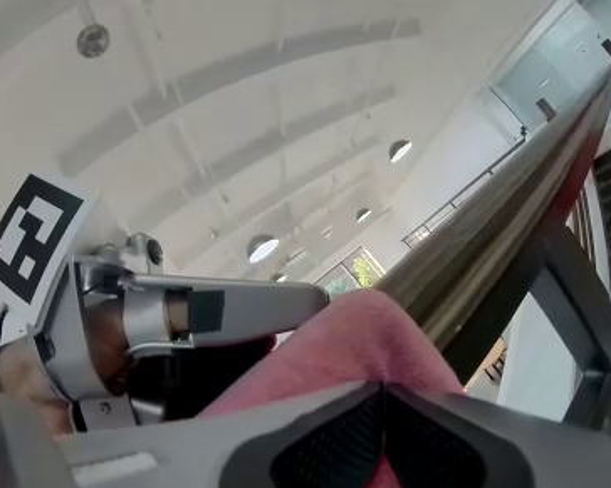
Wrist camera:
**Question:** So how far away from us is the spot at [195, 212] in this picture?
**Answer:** 3.79m

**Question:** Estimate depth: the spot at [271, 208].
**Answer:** 4.60m

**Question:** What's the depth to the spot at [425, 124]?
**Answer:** 4.25m

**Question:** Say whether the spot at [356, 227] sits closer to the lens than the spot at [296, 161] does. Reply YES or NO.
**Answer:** NO

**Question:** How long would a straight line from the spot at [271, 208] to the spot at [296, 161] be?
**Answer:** 0.93m

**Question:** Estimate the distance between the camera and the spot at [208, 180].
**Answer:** 3.50m

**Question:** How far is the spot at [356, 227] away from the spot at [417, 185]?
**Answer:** 1.77m

